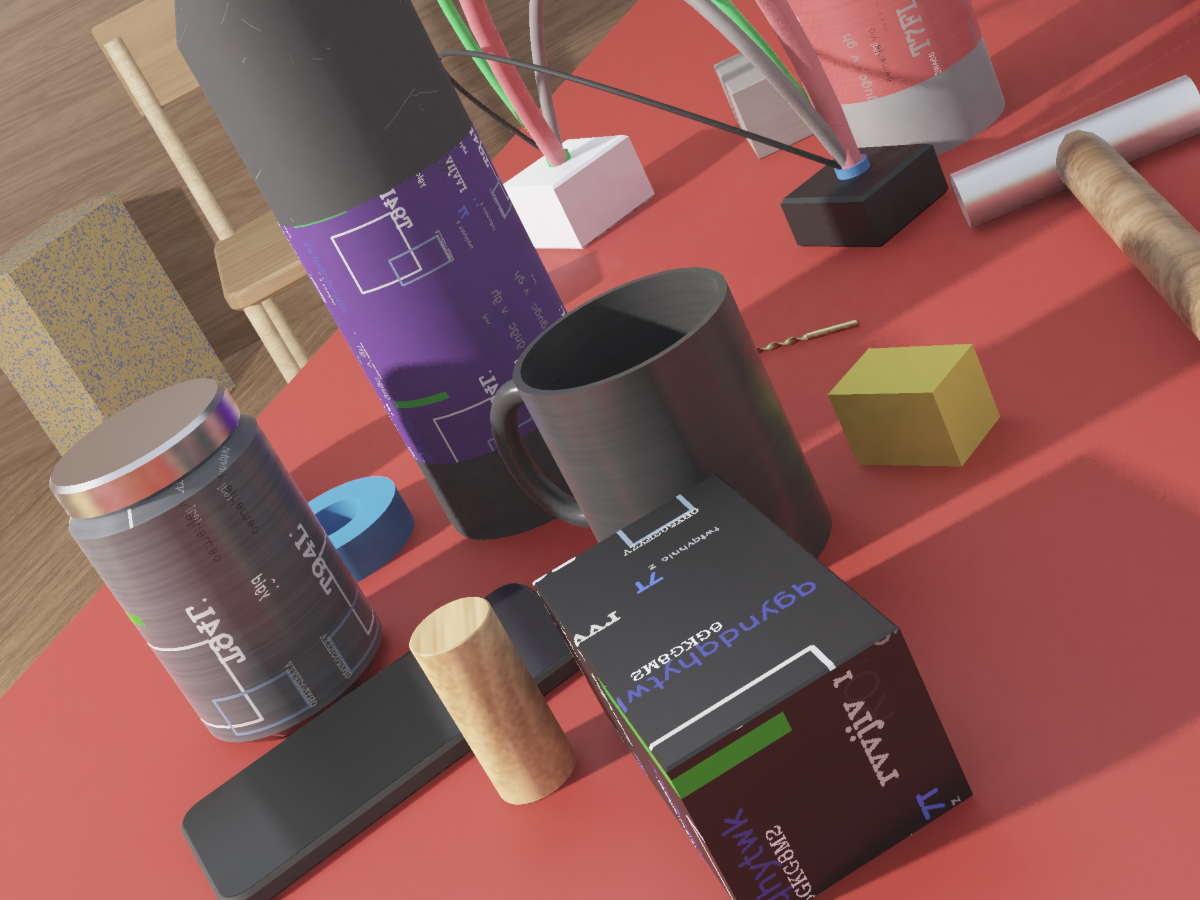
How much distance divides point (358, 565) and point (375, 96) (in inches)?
8.29

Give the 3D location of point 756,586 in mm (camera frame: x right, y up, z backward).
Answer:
(43, -38, -435)

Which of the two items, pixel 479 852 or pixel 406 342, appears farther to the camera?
pixel 406 342

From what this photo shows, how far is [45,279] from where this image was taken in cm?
310.9

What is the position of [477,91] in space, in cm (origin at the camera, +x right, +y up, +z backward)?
(-29.0, 84.8, -371.5)

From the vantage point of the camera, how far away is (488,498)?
2.152 feet

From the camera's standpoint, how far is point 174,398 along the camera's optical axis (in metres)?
0.59

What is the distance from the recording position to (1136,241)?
1.958 feet

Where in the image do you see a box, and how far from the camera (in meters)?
(755, 693), 0.394 meters

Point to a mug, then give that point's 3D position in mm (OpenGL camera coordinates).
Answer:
(656, 410), at (18, 13, -504)

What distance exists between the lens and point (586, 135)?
1.17 m

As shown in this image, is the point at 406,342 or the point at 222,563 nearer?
the point at 222,563

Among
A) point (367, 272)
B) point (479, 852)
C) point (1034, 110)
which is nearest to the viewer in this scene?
point (479, 852)

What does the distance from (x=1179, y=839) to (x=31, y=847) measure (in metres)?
0.44

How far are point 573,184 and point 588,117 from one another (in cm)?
29.2

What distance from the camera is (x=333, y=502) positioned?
0.73 meters

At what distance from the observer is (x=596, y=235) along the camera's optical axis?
3.105 feet

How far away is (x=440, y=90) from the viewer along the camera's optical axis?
0.61 m

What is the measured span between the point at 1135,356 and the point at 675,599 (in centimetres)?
22.4
